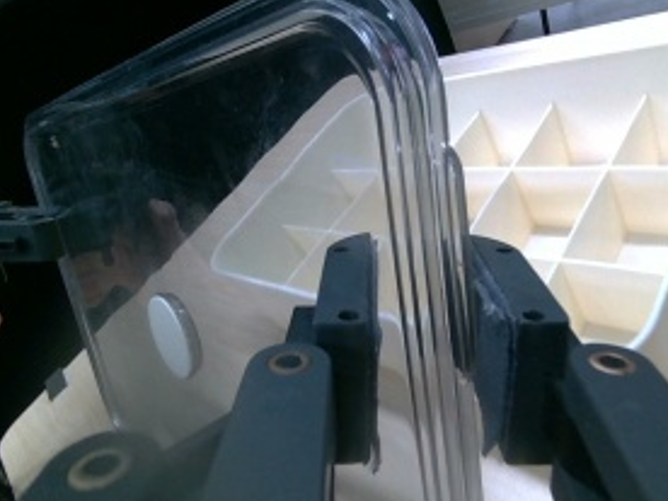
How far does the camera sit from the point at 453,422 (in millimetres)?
95

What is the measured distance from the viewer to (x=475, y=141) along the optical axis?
36.7 centimetres

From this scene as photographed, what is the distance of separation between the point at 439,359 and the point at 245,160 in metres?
0.116

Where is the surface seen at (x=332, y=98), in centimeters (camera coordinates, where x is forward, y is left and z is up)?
(13.7, 0.0, 4.0)

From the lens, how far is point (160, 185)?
8.90 inches

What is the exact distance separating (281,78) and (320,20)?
50 mm

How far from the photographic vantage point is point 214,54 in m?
0.165

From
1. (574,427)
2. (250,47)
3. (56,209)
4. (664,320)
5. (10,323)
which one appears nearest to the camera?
(574,427)

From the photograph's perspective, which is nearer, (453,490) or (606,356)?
(606,356)

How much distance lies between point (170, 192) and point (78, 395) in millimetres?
384

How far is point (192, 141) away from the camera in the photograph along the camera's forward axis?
201mm

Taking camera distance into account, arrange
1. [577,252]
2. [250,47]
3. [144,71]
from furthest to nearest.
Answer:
[577,252]
[144,71]
[250,47]

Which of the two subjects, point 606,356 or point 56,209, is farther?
point 56,209

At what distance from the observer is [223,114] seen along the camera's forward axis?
18.2 centimetres

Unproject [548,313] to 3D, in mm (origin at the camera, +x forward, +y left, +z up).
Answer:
(74, -31, -9)

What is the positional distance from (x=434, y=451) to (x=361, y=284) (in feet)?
0.122

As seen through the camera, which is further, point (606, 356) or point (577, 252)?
point (577, 252)

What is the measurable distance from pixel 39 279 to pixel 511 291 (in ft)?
4.469

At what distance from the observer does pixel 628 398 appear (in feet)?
0.201

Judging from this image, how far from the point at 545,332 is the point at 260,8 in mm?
100

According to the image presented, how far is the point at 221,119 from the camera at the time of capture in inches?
7.23

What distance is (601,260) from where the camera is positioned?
263mm

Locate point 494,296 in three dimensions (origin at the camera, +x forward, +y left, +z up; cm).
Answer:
(8.4, -2.6, -0.7)
